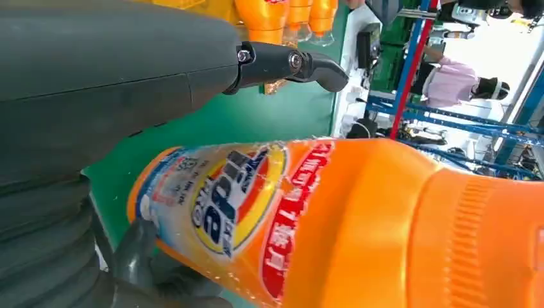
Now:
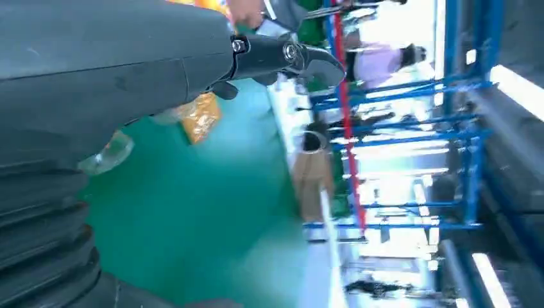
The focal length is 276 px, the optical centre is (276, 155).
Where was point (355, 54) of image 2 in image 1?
[432, 68]
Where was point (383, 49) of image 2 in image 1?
[462, 73]
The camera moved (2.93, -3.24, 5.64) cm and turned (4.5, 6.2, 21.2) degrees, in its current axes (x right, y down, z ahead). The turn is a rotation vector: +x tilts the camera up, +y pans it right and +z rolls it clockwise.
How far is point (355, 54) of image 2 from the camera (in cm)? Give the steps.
In image 1: (432, 68)
Lens distortion: small
With the camera's turn undone = (432, 68) rotated by (-4.5, -6.2, -21.2) degrees = (357, 53)
Parallax in x = 357 - 355 = 2 px, too small to triangulate
Depth by eye ≈ 226.3 cm
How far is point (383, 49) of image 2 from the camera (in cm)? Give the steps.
In image 1: (462, 73)
Lens distortion: small
With the camera's turn undone = (462, 73) rotated by (-4.5, -6.2, -21.2) degrees = (384, 49)
Parallax in x = 384 - 383 = 1 px, too small to triangulate
Depth by eye ≈ 217.7 cm
